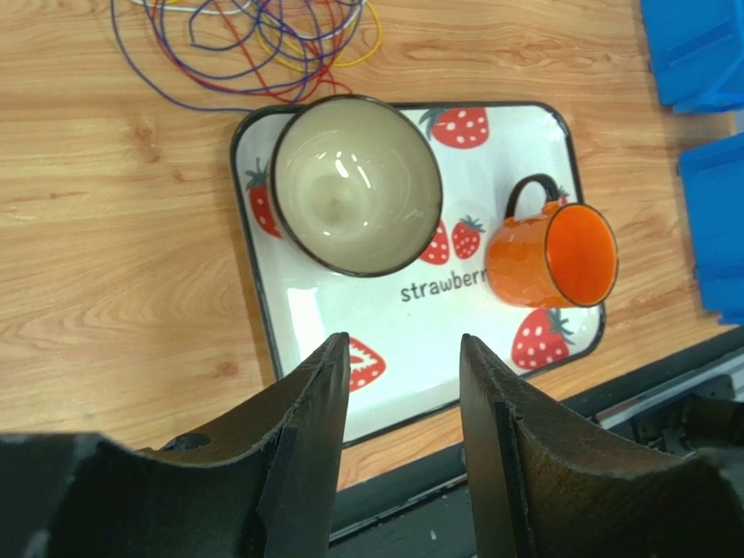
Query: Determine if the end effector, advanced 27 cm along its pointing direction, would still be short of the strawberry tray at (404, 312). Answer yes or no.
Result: No
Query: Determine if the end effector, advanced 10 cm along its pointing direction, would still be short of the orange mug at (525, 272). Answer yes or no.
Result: Yes
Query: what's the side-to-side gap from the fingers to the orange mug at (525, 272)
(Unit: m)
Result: right 0.100
